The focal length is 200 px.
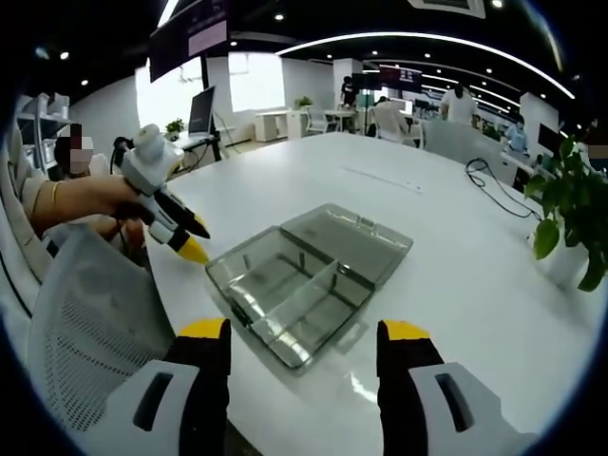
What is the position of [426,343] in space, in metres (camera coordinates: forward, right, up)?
(0.071, 0.057, -0.052)

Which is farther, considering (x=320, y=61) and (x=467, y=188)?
(x=320, y=61)

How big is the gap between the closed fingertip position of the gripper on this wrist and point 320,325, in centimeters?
8.8

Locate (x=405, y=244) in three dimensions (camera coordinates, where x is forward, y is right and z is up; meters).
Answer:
(0.260, 0.142, -0.018)

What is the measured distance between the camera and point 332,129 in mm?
3371

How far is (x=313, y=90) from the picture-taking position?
191.87 inches

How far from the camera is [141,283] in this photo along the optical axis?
23.0cm

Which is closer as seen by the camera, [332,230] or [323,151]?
[332,230]

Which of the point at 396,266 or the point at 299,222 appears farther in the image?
the point at 299,222

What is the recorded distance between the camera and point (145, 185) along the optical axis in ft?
0.602

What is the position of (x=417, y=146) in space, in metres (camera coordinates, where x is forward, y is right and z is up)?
(1.852, 1.264, 0.959)

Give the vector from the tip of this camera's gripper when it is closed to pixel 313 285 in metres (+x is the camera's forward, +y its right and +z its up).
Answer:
(0.072, 0.004, 0.008)

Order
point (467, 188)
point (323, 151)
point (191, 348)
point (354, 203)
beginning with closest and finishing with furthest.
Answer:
point (191, 348), point (354, 203), point (467, 188), point (323, 151)

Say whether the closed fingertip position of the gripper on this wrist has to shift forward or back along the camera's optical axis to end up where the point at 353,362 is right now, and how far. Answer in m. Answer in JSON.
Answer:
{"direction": "forward", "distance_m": 0.040}

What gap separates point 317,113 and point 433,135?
9.357 ft

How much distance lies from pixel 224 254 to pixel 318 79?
6.504m

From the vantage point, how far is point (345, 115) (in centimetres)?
331.0

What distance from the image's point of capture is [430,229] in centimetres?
33.1

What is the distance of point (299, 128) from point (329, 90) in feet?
9.863

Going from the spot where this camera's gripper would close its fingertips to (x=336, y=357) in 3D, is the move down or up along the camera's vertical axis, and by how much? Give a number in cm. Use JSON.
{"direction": "down", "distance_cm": 6.4}

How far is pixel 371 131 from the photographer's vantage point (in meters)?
3.620

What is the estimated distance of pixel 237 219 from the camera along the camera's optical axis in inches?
15.04

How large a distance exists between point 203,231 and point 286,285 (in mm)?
172

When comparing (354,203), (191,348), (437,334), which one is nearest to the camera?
(191,348)

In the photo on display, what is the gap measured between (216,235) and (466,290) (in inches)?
16.86

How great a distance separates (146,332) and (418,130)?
2568mm

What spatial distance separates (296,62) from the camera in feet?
13.816
